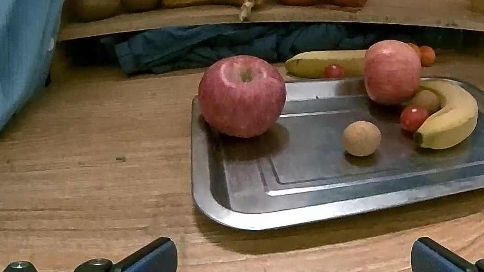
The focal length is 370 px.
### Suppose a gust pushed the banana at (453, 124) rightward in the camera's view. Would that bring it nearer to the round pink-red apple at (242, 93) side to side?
No

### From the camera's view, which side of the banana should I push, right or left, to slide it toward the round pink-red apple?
Right

